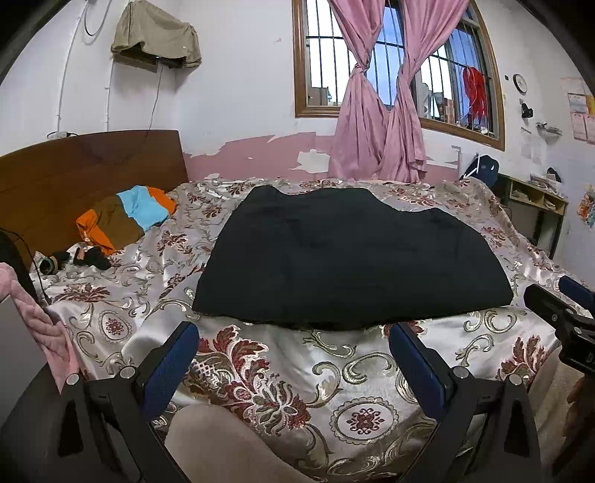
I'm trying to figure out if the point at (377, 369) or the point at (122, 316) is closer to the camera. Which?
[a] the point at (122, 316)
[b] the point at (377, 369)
b
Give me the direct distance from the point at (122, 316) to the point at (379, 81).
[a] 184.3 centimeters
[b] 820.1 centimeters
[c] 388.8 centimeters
a
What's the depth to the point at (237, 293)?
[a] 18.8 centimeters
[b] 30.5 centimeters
b
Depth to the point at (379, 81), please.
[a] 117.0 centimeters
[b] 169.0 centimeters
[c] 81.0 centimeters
a
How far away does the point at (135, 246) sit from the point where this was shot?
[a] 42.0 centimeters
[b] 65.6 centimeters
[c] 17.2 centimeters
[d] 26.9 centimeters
b
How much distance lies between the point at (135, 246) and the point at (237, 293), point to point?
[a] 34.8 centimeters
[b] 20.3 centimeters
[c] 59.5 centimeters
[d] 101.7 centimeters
c
